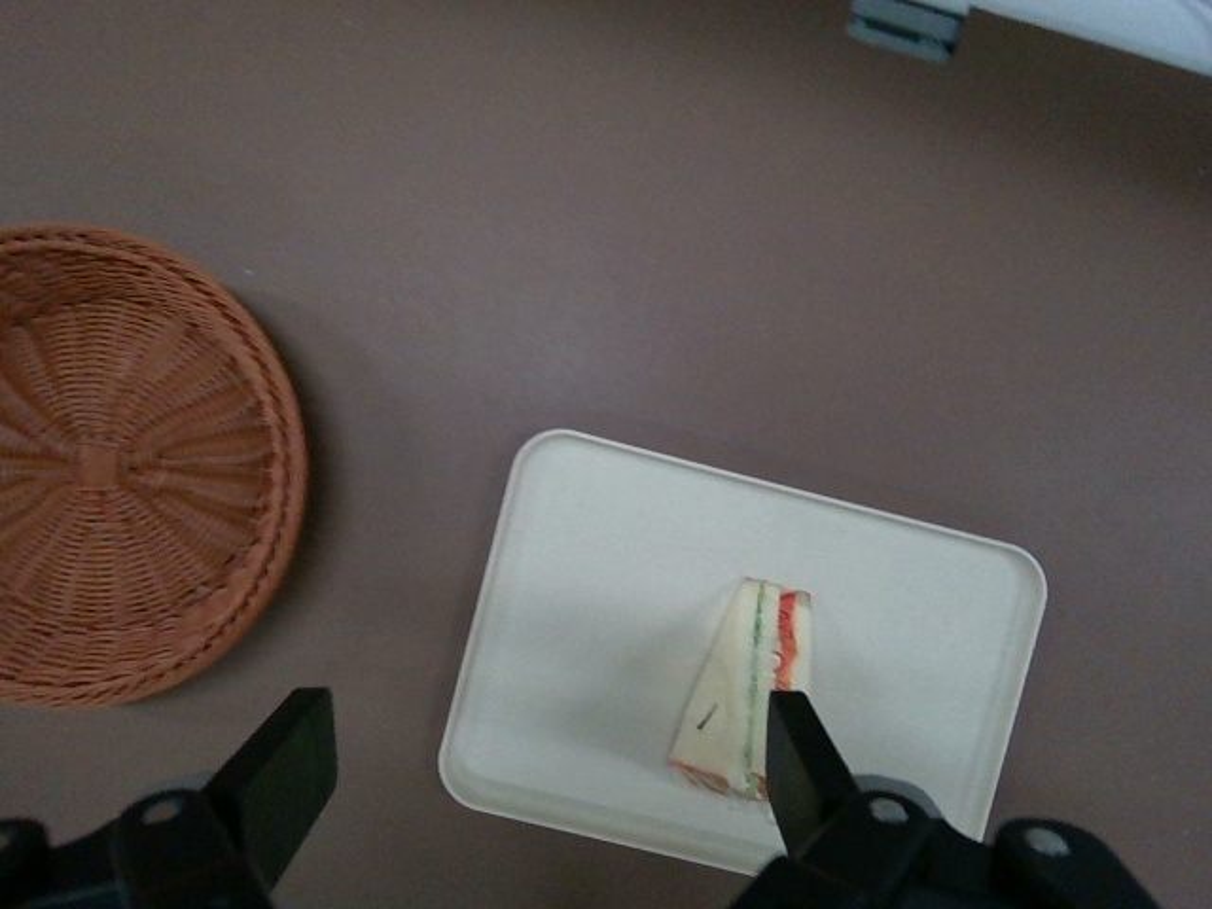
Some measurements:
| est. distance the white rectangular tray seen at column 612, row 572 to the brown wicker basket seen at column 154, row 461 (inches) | 12.3 |
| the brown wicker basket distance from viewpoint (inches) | 18.9 |
